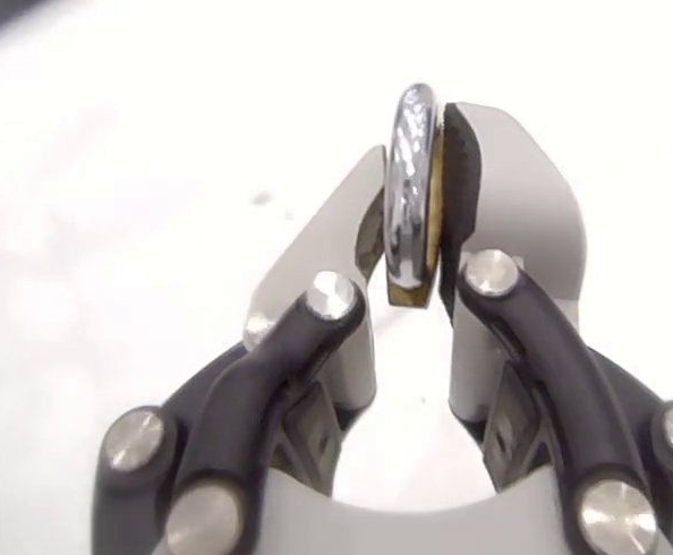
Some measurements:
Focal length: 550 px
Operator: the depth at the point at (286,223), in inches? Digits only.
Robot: 12.1
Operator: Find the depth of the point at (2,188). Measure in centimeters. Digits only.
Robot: 40.0
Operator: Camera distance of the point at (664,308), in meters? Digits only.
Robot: 0.225
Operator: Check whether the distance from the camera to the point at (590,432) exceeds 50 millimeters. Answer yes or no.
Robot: yes
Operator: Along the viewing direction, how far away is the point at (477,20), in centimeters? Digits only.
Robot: 35.1
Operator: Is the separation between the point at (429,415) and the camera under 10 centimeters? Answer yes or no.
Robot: no
